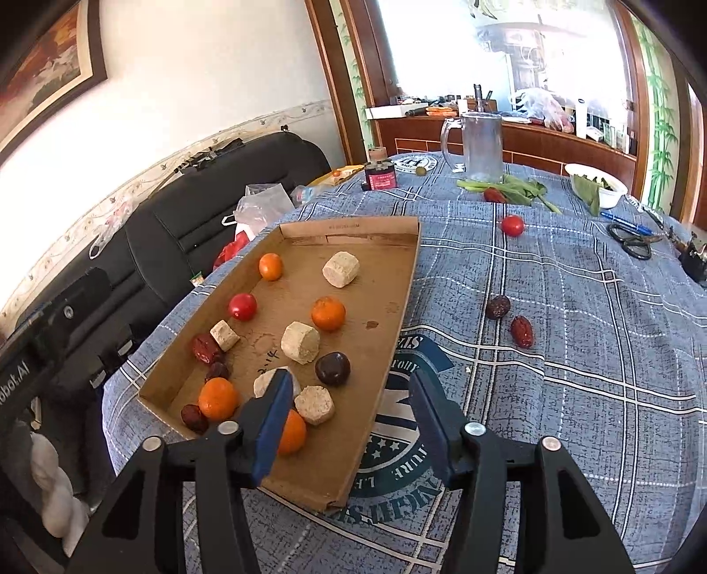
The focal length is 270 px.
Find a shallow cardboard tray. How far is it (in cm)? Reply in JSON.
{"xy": [315, 479], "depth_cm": 15.2}
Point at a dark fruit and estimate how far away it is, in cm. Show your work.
Location: (332, 369)
Opposite edges: (317, 377), (349, 362)
Apparent size = √((349 − 317)² + (377 − 362)²) = 35 px
Physical size ≈ 2.7 cm
Distance from the camera = focal length × physical size / apparent size = 270 × 2.7 / 35 = 20.8 cm
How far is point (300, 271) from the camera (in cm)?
33.1
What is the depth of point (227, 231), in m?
1.031
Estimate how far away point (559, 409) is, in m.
0.146
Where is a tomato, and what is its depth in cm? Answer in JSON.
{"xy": [244, 305], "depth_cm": 27.1}
